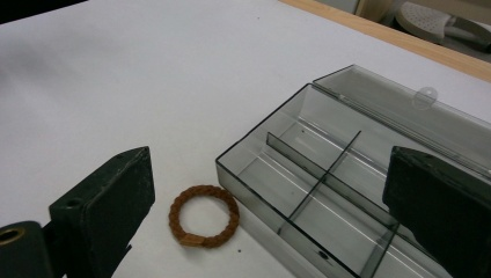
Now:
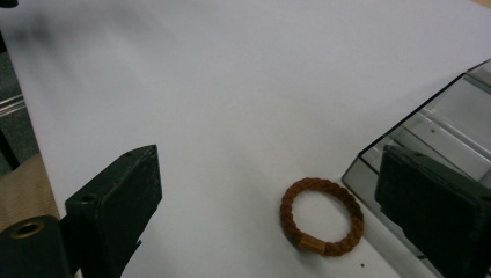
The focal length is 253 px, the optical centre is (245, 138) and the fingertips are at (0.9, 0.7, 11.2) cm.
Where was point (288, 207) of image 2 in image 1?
[174, 214]
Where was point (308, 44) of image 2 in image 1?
[202, 69]
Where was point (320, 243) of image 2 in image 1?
[200, 239]
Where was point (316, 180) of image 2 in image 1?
[200, 187]
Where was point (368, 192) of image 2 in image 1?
[238, 191]
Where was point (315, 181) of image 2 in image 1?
[198, 188]
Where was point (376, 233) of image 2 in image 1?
[251, 222]
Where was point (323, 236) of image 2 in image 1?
[207, 233]
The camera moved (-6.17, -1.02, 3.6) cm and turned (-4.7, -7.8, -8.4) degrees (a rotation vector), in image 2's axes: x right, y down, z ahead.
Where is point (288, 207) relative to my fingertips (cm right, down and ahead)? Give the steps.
Match in image 1: (174, 214)
Lens distortion: small
Without the rotation = (174, 214) rotated by (4.7, 7.8, 8.4) degrees = (203, 182)
Shift in x = 203 − 288 = -85 px
Pixels from centre = 203 − 245 = -42 px
Depth = (focal length × move right − pixels from centre × move ahead) / shift = (253 × (-6.17) − (-42) × 3.6) / (-85) = (-1561.01 − (-151.2)) / (-85) = -1409.81 / (-85) = 16.6 cm
Right of the camera = (x − centre x) × depth / focal length = (288 − 245) × 16.6 / 253 = 2.8 cm
Down from the camera = (y − centre y) × depth / focal length = (207 − 138) × 16.6 / 253 = 4.5 cm
Offset = (right, down, depth) − fingertips = (2.8, 4.5, 16.6) − (0.9, 0.7, 11.2) = (1.9, 3.8, 5.4) cm
If I closed now, would that point be between the fingertips? no
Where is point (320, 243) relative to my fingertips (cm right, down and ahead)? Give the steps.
Match in image 1: (200, 239)
Lens distortion: small
Without the rotation = (200, 239) rotated by (4.7, 7.8, 8.4) degrees = (223, 209)
Shift in x = 223 − 320 = -97 px
Pixels from centre = 223 − 245 = -22 px
Depth = (focal length × move right − pixels from centre × move ahead) / shift = (253 × (-6.17) − (-22) × 3.6) / (-97) = (-1561.01 − (-79.2)) / (-97) = -1481.81 / (-97) = 15.3 cm
Right of the camera = (x − centre x) × depth / focal length = (320 − 245) × 15.3 / 253 = 4.5 cm
Down from the camera = (y − centre y) × depth / focal length = (243 − 138) × 15.3 / 253 = 6.3 cm
Offset = (right, down, depth) − fingertips = (4.5, 6.3, 15.3) − (0.9, 0.7, 11.2) = (3.6, 5.6, 4.1) cm
If I closed now, would that point be between the fingertips? no
